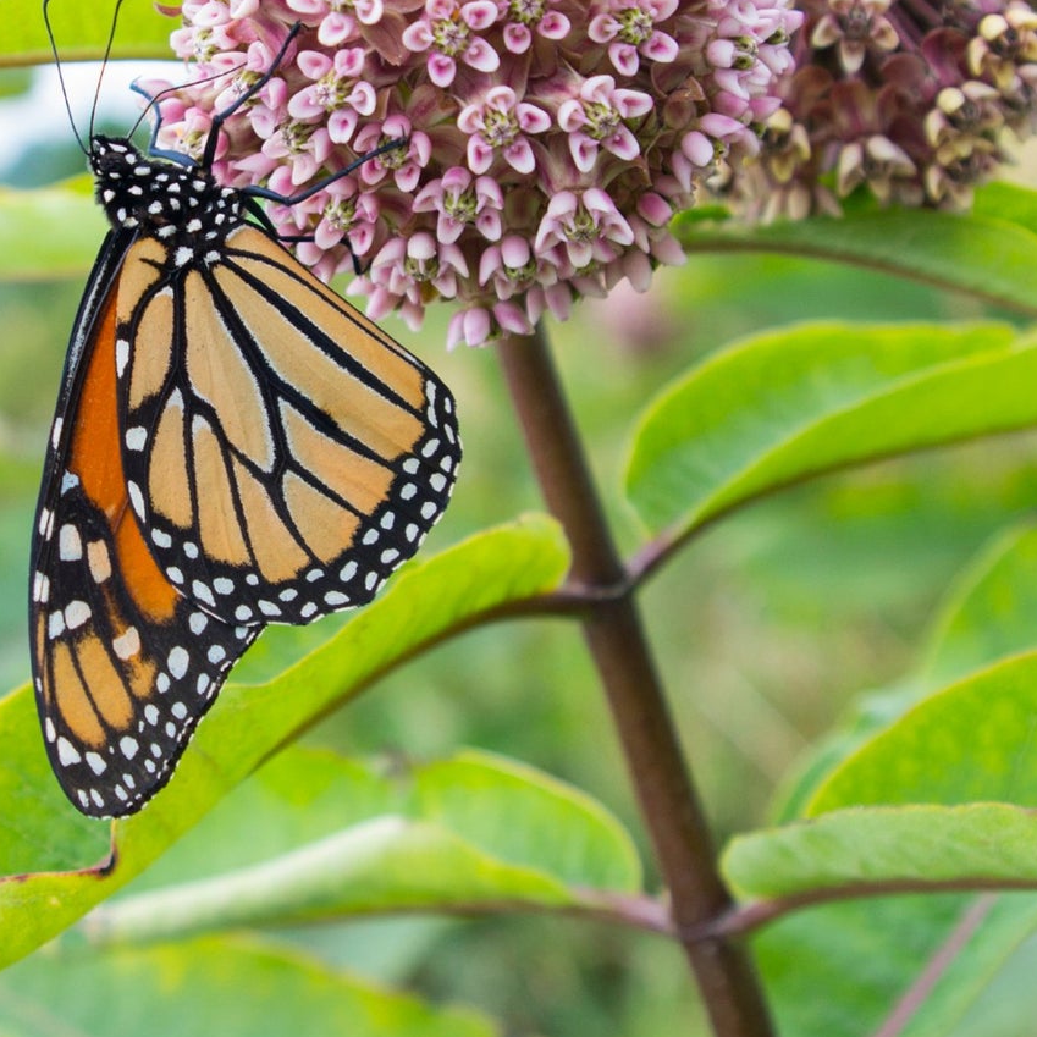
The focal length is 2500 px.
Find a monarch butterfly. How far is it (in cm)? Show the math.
Position in the image: (207, 468)
Edges: (121, 814), (291, 38)
Apparent size = sqrt((291 - 121)**2 + (814 - 38)**2) = 794 px
True size ~ 7.0 cm
Distance = focal length * true size / apparent size = 2500 * 7.0 / 794 = 22.0 cm
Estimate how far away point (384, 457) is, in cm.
22.1
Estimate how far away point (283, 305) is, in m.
0.221
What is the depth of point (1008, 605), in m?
0.242
